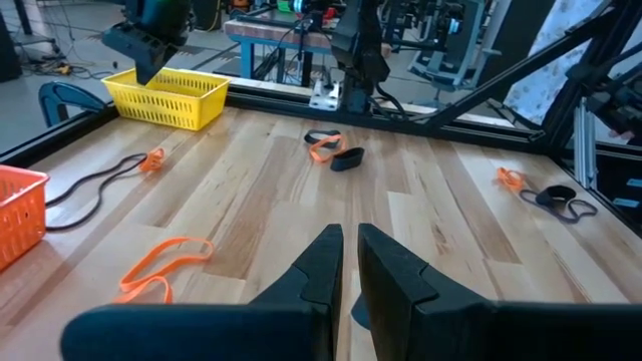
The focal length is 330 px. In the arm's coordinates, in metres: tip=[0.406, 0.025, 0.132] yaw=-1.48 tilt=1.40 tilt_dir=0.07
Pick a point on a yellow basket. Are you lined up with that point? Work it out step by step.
Yellow basket: pixel (179, 101)
Going straight down, the gripper lands: below the picture
Error right in the picture ~ -0.203 m
Error up in the picture ~ 0.360 m
Picture right, in the arm's axes = (cos(yaw), sin(yaw)) = (cos(-1.48), sin(-1.48)) = (0.091, -0.996)
Picture up, in the arm's axes = (-sin(yaw), cos(yaw)) = (0.996, 0.091)
Move = error right * picture right + error up * picture up = -0.203 * (0.091, -0.996) + 0.360 * (0.996, 0.091) = (0.340, 0.235) m
Goal = tip + move = (0.406, 0.025) + (0.340, 0.235) = (0.746, 0.260) m
Length of the move = sqrt(0.340**2 + 0.235**2) = 0.413 m
Lined up (within 0.02 m)? 0.413 >= 0.02, so no
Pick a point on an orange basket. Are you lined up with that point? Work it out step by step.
Orange basket: pixel (23, 182)
Going straight down, the gripper lands: below the picture
Error right in the picture ~ -0.240 m
Error up in the picture ~ 0.135 m
Picture right, in the arm's axes = (cos(yaw), sin(yaw)) = (cos(-1.48), sin(-1.48)) = (0.091, -0.996)
Picture up, in the arm's axes = (-sin(yaw), cos(yaw)) = (0.996, 0.091)
Move = error right * picture right + error up * picture up = -0.240 * (0.091, -0.996) + 0.135 * (0.996, 0.091) = (0.113, 0.251) m
Goal = tip + move = (0.406, 0.025) + (0.113, 0.251) = (0.519, 0.276) m
Length of the move = sqrt(0.113**2 + 0.251**2) = 0.275 m
Lined up (within 0.02 m)? 0.275 >= 0.02, so no
